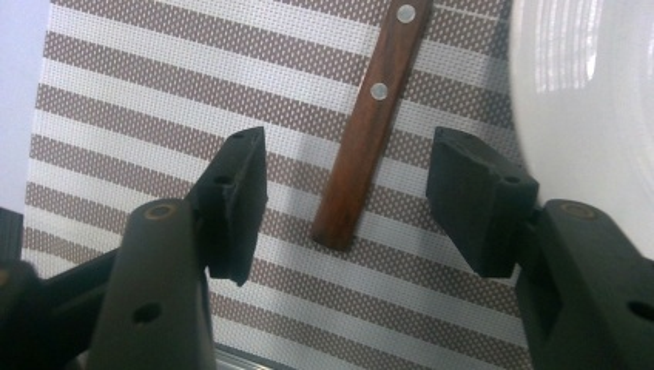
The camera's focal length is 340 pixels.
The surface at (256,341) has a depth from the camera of 15 cm.
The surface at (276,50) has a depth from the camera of 13 cm.
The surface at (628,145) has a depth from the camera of 10 cm.
